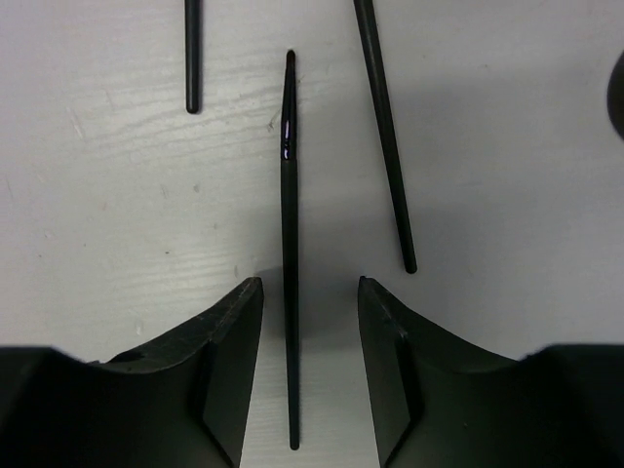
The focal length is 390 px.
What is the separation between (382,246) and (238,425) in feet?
0.254

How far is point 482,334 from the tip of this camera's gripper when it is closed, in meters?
0.072

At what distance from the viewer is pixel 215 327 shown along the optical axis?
9.3 centimetres

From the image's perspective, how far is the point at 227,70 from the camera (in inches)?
5.07

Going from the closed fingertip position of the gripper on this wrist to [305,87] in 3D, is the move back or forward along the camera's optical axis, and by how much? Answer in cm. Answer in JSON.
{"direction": "back", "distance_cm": 1.9}

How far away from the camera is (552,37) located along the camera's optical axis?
0.124 meters

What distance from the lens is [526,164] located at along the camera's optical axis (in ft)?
0.441

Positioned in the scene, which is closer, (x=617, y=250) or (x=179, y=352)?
(x=179, y=352)

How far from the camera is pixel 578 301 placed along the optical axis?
0.147 m

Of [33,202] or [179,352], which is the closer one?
[179,352]

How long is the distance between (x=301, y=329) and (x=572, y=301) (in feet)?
0.348

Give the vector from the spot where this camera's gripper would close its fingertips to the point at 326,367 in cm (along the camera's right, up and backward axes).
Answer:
(0.7, -3.4, -0.8)

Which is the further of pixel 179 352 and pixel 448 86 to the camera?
pixel 448 86

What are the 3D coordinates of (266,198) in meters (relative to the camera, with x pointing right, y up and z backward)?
(-0.015, 0.012, -0.140)

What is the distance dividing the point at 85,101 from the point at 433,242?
0.134 meters

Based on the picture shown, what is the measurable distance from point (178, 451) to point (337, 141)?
0.103m

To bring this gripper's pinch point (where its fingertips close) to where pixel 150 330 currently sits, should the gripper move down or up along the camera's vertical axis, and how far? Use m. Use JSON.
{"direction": "down", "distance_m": 0.019}

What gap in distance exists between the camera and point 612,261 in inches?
5.63

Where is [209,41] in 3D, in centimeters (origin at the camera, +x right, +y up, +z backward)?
(-3.3, 6.3, -12.7)

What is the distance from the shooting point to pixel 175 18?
125 mm

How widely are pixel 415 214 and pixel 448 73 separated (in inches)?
1.93

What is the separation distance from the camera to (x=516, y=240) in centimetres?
14.2

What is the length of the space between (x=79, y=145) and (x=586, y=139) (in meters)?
0.179

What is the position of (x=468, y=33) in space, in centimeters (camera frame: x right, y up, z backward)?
(5.2, 6.5, -12.4)

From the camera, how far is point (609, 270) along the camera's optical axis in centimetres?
14.4
